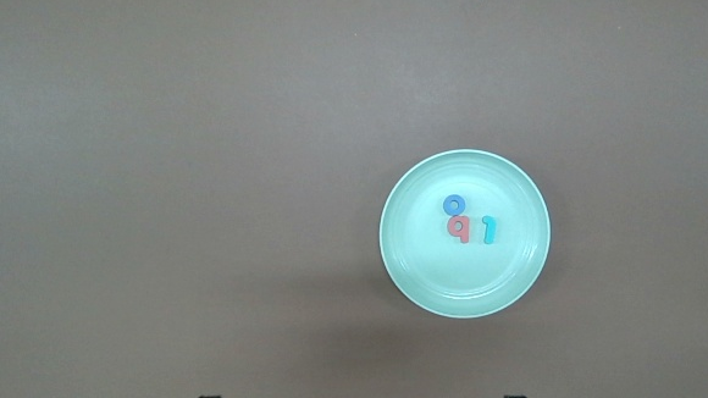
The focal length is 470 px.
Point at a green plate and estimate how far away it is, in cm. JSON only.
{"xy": [465, 225], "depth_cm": 56.2}
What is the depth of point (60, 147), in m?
0.570
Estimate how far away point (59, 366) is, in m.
0.606
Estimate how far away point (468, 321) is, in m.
0.583
